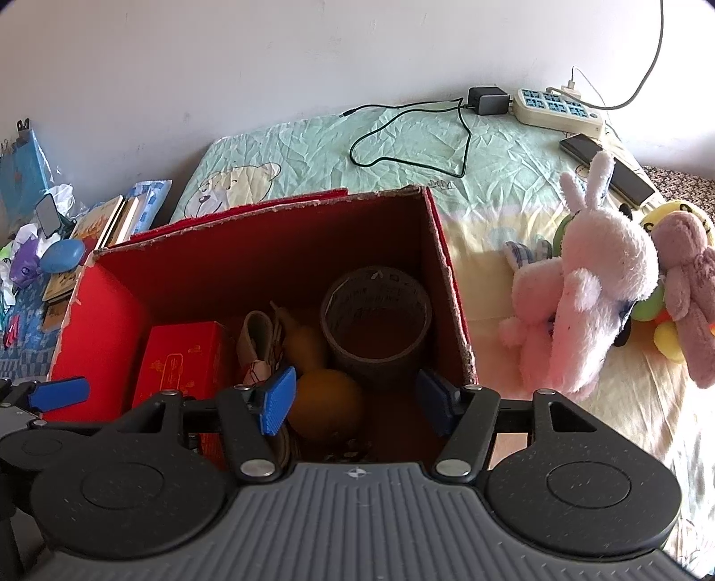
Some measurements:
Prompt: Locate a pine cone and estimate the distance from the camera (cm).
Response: No pine cone in view.

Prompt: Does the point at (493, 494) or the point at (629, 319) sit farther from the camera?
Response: The point at (629, 319).

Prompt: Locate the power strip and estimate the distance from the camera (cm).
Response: (559, 107), 43 centimetres

